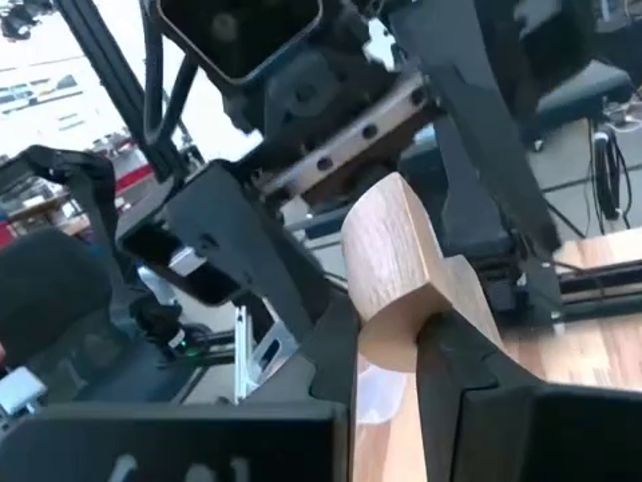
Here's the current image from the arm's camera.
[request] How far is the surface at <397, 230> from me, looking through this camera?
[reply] 10.0 cm.
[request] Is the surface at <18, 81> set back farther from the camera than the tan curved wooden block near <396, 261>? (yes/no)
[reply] Yes.
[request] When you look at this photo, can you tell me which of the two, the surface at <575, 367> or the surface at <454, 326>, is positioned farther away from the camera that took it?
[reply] The surface at <575, 367>.
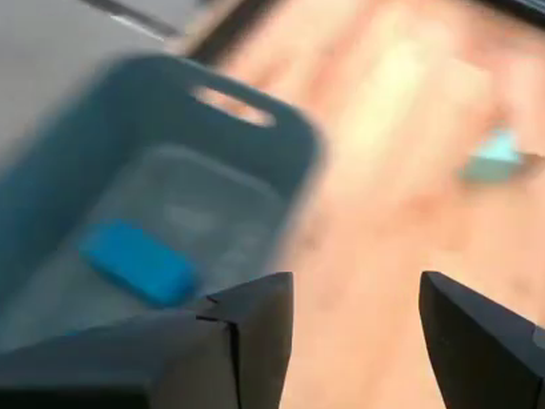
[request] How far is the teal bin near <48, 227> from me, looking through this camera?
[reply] 27.4 cm.
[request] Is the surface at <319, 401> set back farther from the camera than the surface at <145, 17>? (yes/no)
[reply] No.
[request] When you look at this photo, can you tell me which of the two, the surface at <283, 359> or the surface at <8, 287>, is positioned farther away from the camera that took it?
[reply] The surface at <8, 287>.
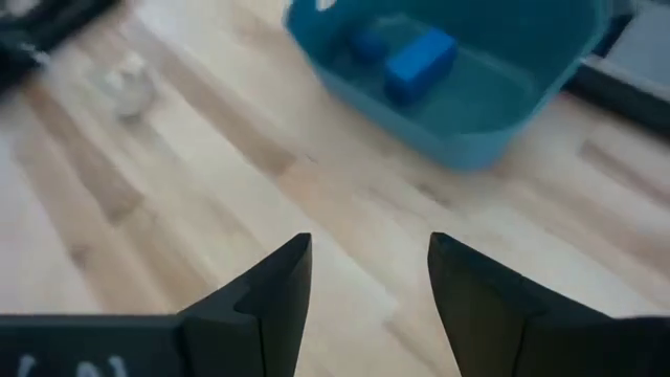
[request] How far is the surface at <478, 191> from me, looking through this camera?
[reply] 27.2 cm.
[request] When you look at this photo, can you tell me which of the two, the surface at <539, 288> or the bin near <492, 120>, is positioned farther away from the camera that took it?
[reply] The bin near <492, 120>.
